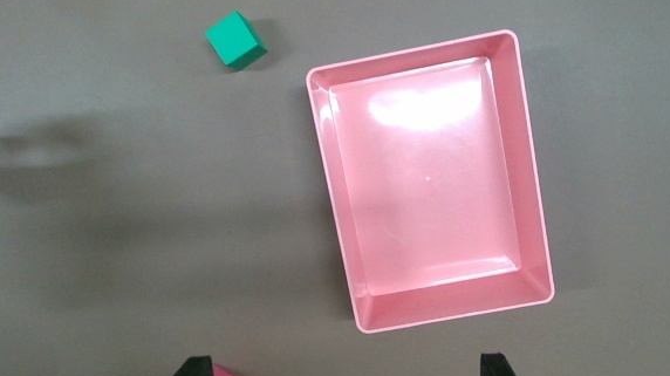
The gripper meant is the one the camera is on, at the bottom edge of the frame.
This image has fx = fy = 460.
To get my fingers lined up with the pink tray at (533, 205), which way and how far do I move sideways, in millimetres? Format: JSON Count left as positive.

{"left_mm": -203}

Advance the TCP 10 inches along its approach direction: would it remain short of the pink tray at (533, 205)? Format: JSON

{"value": true}

